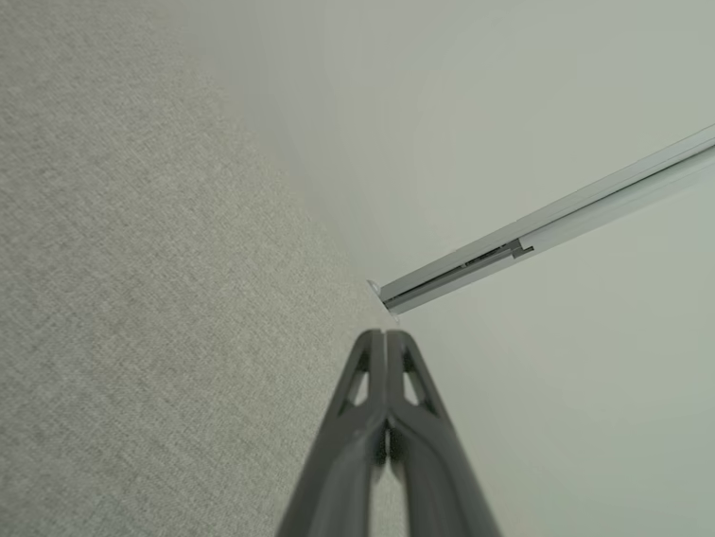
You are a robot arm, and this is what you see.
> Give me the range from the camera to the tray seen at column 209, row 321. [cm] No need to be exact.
I can't tell, because I don't see any tray.
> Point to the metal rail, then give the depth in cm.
column 688, row 149, 66cm
